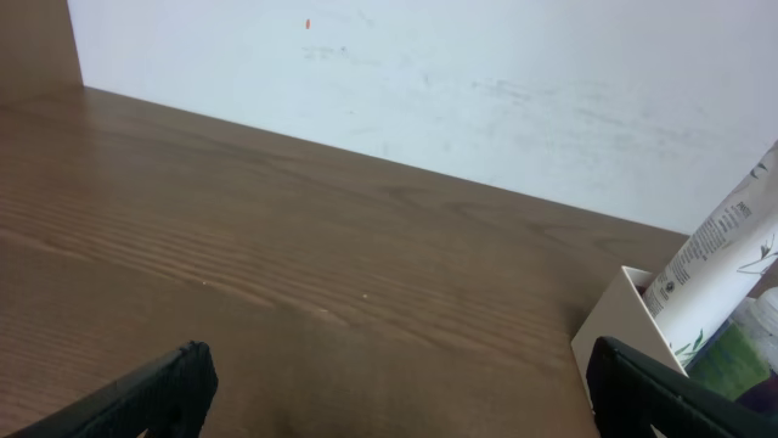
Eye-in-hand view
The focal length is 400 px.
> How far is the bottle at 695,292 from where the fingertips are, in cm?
25.0 centimeters.
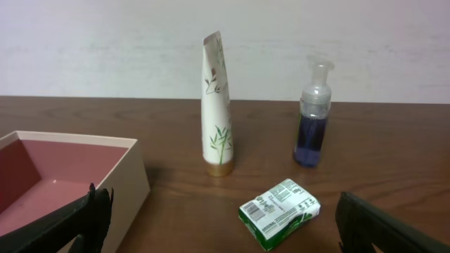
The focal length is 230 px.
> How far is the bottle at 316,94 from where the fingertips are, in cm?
28.5 centimeters.
